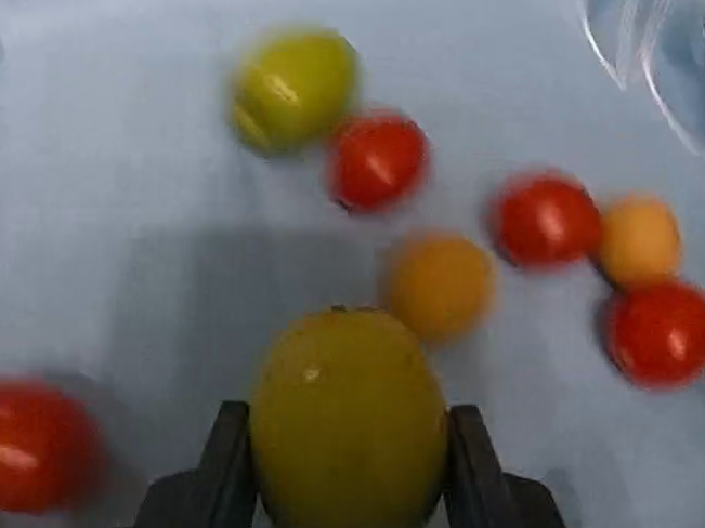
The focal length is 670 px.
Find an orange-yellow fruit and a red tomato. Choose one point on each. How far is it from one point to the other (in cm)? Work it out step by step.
Orange-yellow fruit: pixel (441, 284), depth: about 15.0 cm
Red tomato: pixel (22, 444), depth: about 10.9 cm
Gap in the image plane: about 8.6 cm
Depth gap = 15.0 - 10.9 = 4.1 cm
Distance = sqrt(gap in the image plane^2 + depth gap^2) = sqrt(8.6^2 + 4.1^2) = 9.5 cm
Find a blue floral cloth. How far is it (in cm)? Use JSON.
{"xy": [33, 5], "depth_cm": 19.7}
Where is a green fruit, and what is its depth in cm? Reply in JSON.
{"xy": [349, 444], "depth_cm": 9.5}
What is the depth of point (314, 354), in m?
0.10
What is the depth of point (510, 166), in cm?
19.7
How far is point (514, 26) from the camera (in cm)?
23.6
